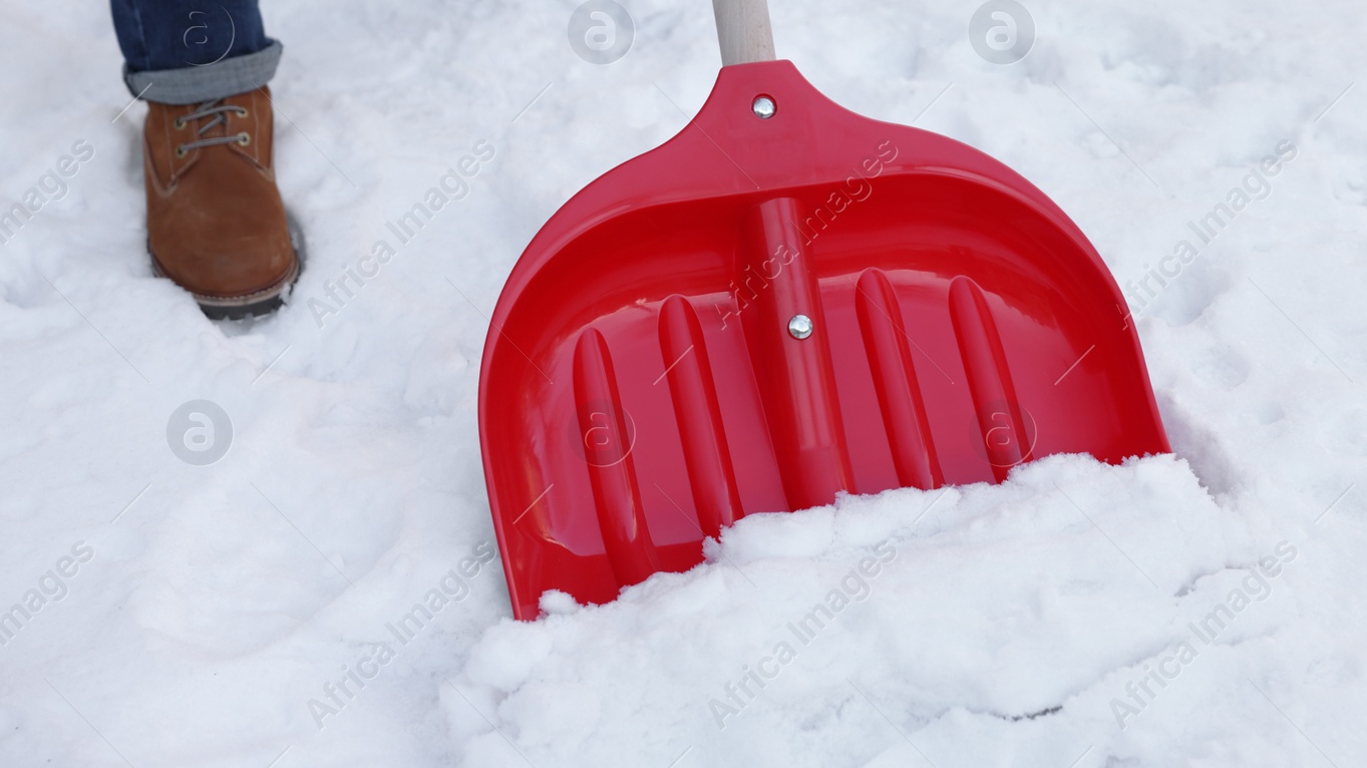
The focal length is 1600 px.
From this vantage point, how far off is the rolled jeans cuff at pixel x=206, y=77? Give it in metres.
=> 1.34 m.
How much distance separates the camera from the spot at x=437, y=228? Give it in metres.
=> 1.37 m.
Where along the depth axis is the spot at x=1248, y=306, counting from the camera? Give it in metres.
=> 1.26 m.
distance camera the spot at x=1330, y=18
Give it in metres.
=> 1.52 m.
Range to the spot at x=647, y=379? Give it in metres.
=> 1.13 m.
